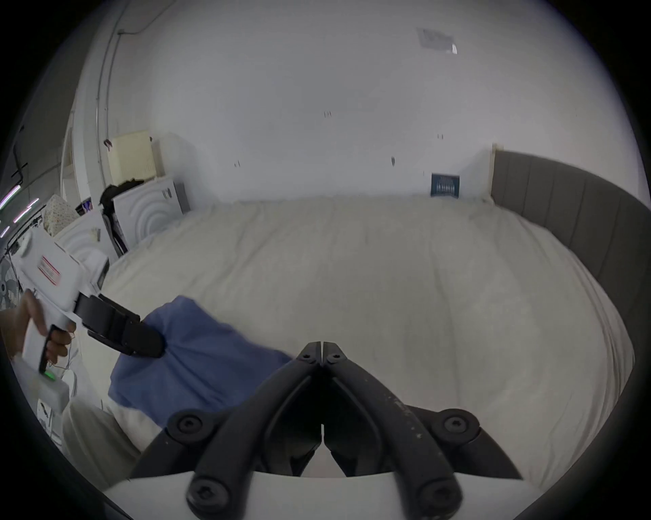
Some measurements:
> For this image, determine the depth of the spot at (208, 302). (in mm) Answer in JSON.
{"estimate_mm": 337}
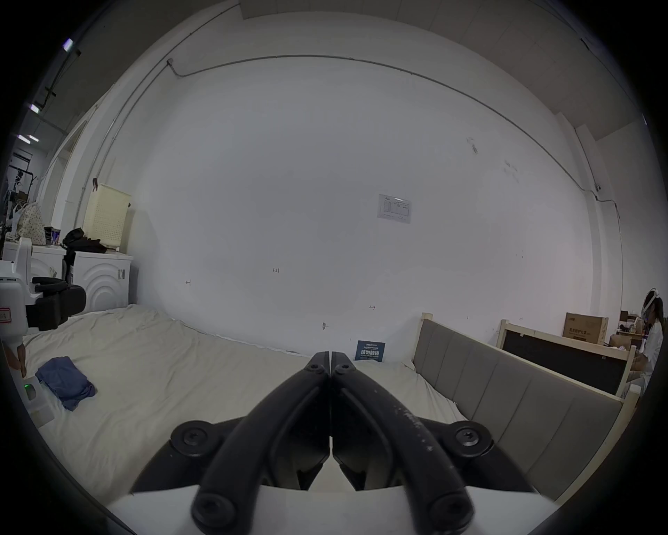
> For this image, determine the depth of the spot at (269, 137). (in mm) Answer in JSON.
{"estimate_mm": 1172}
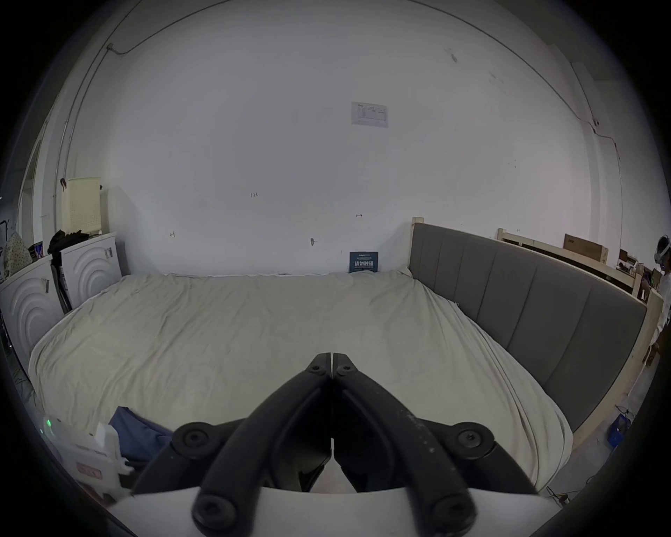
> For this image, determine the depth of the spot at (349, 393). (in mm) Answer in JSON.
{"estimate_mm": 71}
